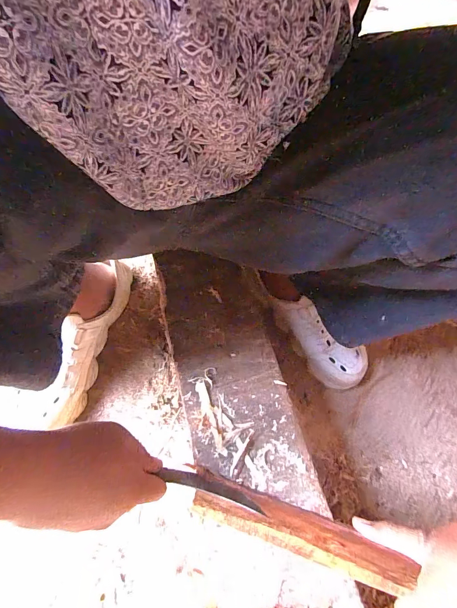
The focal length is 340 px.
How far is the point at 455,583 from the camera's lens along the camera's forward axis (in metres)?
0.260

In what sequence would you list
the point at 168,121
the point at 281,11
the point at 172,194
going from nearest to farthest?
the point at 281,11
the point at 168,121
the point at 172,194

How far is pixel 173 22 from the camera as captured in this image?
0.492 ft

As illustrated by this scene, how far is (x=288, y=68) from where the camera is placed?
0.198 meters

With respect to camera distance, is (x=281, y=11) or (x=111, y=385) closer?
(x=281, y=11)

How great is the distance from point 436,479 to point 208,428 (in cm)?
37.7

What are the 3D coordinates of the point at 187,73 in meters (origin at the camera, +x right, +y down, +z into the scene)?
(-0.021, -0.118, 0.173)

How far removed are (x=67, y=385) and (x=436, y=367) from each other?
602mm

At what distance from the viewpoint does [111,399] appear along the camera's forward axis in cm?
48.8

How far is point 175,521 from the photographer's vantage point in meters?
0.412

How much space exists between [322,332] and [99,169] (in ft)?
1.354

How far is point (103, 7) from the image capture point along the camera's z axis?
0.156 metres

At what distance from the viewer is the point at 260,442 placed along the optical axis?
353mm

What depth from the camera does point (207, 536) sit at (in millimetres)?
394

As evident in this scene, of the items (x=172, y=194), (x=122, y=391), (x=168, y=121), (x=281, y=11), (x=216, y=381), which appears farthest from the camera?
(x=122, y=391)

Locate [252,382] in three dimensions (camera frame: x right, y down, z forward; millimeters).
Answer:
(26, 89, 384)

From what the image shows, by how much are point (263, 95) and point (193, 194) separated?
0.087 m

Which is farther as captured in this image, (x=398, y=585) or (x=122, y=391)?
(x=122, y=391)

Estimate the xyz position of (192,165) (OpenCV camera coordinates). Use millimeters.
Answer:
(-27, -102, 249)

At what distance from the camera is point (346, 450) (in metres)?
0.509

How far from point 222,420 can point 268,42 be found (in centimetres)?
32.3

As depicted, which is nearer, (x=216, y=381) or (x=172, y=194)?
(x=172, y=194)
